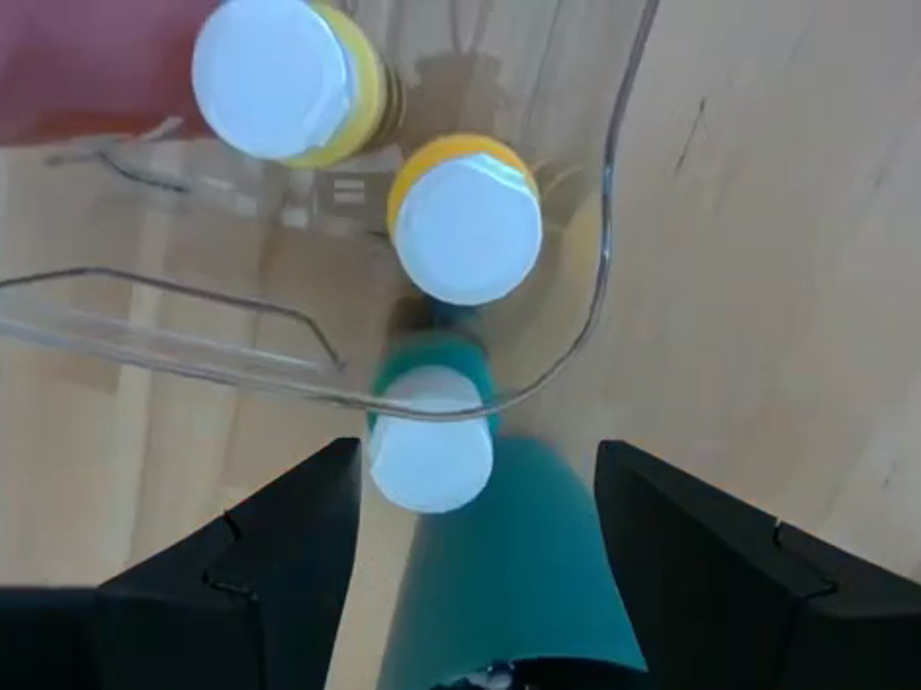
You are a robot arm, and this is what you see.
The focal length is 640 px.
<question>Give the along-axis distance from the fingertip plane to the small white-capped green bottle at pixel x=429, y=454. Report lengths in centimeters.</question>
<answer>2.3 centimeters</answer>
